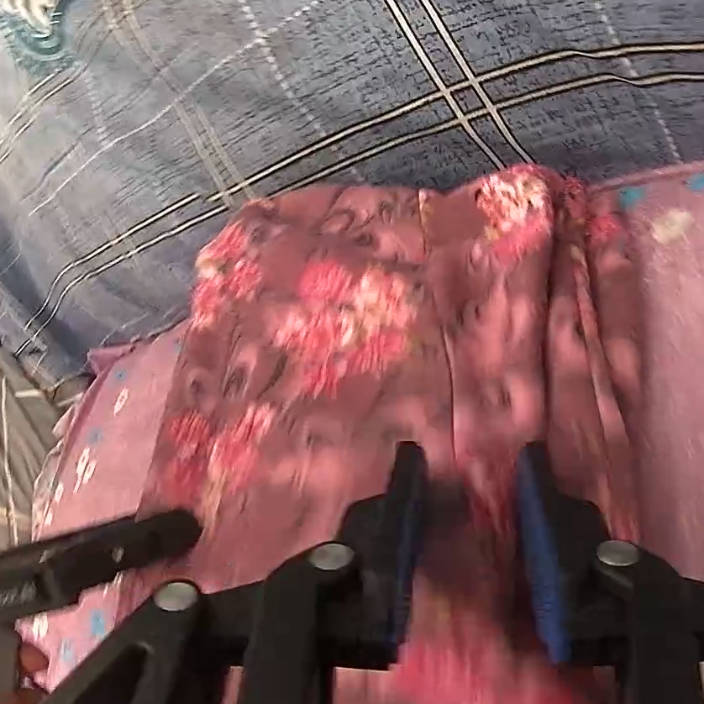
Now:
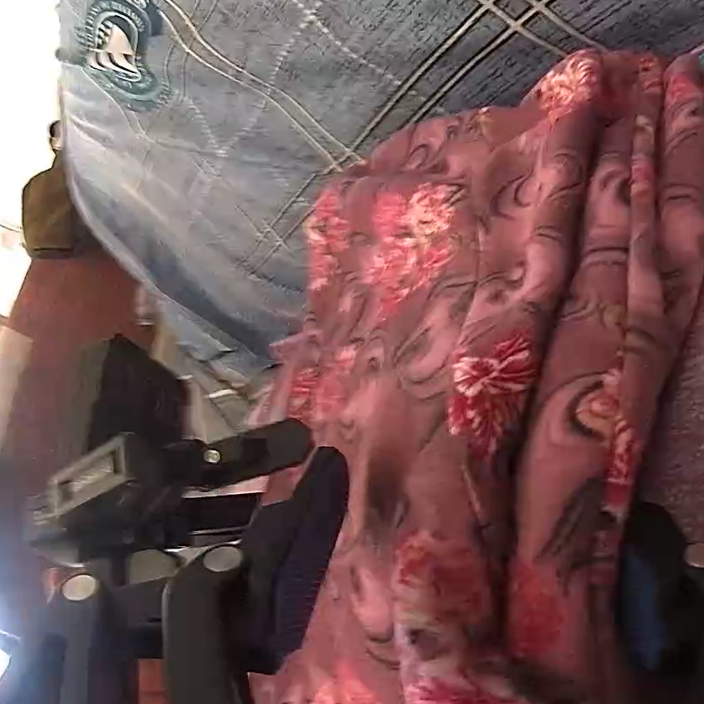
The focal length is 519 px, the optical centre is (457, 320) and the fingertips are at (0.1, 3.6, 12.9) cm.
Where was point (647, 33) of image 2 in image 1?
[574, 158]
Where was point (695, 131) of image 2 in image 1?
[627, 275]
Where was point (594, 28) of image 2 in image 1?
[531, 143]
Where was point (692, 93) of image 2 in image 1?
[620, 235]
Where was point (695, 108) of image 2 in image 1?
[624, 251]
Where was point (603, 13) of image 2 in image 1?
[546, 132]
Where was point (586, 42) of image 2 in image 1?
[520, 153]
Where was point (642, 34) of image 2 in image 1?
[569, 158]
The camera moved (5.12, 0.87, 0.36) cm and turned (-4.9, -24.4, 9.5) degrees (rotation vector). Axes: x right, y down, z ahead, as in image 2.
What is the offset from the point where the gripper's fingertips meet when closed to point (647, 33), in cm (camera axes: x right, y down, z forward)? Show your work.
In image 1: (574, 158)
Lens distortion: too large to triangulate
Depth ≈ 17.6 cm
Right of the camera ≈ 7.7 cm
Down from the camera ≈ -11.6 cm
Offset = (right, down, depth) - fingertips = (7.7, -11.6, 17.6) - (0.1, 3.6, 12.9) = (7.6, -15.2, 4.7) cm
Between the fingers? no
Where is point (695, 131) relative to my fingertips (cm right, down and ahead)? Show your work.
In image 1: (627, 275)
Lens distortion: too large to triangulate
Depth ≈ 12.4 cm
Right of the camera ≈ 6.5 cm
Down from the camera ≈ -5.2 cm
Offset = (right, down, depth) - fingertips = (6.5, -5.2, 12.4) - (0.1, 3.6, 12.9) = (6.4, -8.8, -0.5) cm
Between the fingers? no
